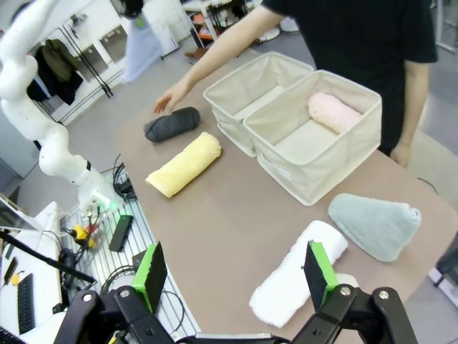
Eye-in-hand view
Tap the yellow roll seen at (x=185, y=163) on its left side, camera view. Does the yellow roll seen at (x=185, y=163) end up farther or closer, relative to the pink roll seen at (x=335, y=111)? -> closer
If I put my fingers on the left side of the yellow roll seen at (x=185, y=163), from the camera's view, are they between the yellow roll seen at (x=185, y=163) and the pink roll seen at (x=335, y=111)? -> no
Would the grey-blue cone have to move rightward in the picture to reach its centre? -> no
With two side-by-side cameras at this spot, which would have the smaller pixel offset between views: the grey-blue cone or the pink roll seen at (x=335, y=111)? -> the pink roll
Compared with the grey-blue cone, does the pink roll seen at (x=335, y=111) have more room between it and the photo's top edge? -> no
